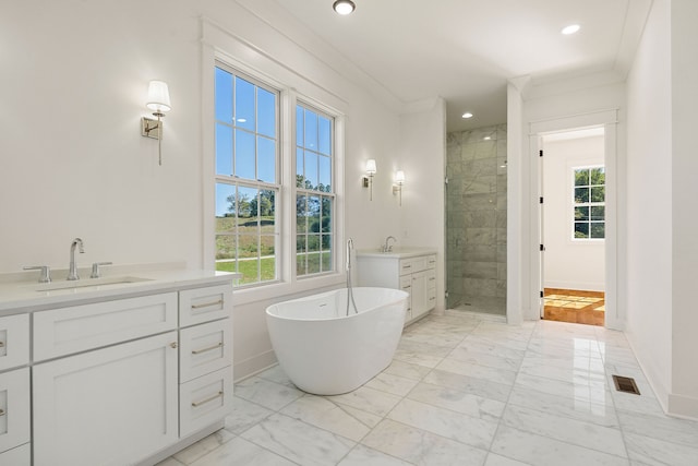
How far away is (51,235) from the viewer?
1776mm

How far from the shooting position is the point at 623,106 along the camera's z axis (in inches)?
161

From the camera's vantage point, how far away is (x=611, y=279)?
164 inches

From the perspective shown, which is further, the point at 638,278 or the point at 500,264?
the point at 500,264

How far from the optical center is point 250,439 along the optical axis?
194cm

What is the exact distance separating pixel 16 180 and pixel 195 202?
921mm

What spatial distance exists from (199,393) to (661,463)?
2335 millimetres

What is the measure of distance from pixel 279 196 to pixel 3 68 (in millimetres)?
1907

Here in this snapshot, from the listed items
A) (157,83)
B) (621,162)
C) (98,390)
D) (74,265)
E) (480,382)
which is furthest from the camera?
(621,162)

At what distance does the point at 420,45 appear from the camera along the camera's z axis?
354 cm

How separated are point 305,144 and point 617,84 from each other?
370 centimetres

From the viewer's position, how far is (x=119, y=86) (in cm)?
203

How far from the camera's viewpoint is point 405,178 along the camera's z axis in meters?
5.20

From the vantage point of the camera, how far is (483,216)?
594 cm

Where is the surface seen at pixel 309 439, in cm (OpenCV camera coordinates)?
(-22, 113, 195)

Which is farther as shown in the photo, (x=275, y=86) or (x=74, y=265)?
(x=275, y=86)

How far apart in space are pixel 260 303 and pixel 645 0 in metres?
3.91

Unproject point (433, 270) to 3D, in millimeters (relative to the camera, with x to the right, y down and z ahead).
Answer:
(1154, 506, 4855)

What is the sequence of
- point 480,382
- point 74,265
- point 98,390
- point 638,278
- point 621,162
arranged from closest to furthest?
1. point 98,390
2. point 74,265
3. point 480,382
4. point 638,278
5. point 621,162

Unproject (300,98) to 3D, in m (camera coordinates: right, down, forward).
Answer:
(-0.46, -1.28, 3.40)

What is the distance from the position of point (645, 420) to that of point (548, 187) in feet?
18.3

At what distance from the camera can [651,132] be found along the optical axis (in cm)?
280

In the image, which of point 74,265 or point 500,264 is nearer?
point 74,265
